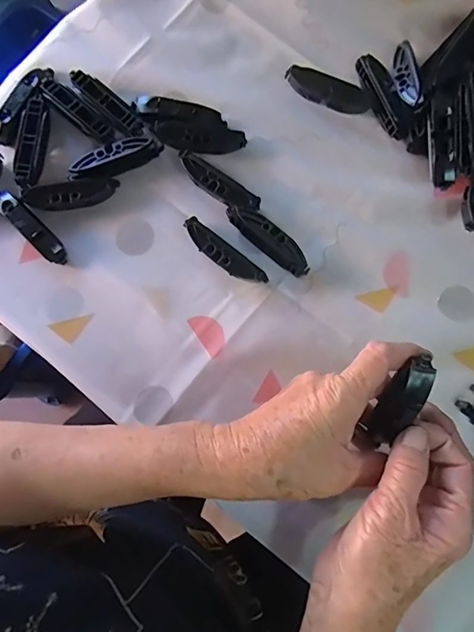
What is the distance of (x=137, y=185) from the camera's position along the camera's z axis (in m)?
0.384

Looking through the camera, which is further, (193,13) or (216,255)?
(193,13)

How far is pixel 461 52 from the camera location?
1.197 feet

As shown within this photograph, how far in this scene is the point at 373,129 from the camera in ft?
1.286

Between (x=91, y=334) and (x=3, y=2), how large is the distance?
0.750 m

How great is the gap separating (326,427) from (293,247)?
15.7 cm

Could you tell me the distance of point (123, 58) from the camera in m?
0.399

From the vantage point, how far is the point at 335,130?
0.391m

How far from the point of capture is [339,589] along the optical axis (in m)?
0.245

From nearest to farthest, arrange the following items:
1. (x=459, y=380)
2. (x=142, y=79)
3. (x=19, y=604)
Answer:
(x=19, y=604) < (x=459, y=380) < (x=142, y=79)

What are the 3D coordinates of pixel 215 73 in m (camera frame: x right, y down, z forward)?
(-0.019, -0.219, 0.402)

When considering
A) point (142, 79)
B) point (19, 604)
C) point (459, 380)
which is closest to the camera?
point (19, 604)

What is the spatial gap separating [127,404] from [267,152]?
0.244m

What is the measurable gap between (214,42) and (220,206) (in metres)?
0.158

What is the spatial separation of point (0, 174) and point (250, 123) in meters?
0.219

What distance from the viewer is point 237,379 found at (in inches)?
13.87

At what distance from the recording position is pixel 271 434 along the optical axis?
263mm

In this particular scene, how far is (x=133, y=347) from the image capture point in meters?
0.363

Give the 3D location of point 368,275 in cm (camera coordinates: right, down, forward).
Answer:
(10.8, -3.4, 36.9)

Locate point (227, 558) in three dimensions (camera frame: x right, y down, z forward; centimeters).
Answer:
(-0.9, 21.6, 39.8)

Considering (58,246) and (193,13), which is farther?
(193,13)

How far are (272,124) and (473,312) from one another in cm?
23.3
